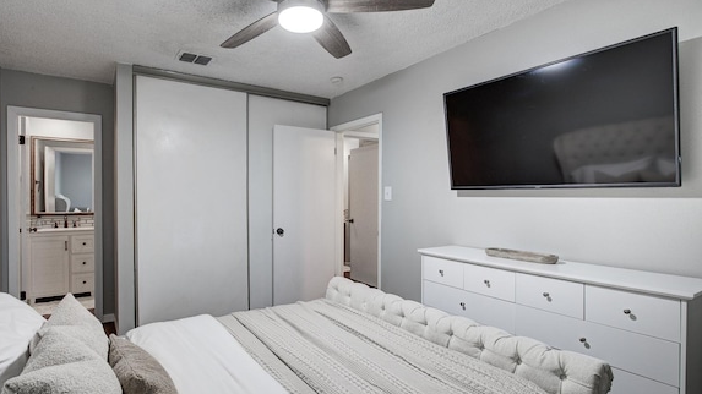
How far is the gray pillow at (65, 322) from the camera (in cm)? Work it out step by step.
Endpoints: (29, 343), (108, 343)
Actual span ≈ 30.7 cm
Apparent span = 108 − 29 = 79 px
Focal length ≈ 360 px
Depth = focal length × actual span / apparent span = 360 × 30.7 / 79 = 139.9 cm
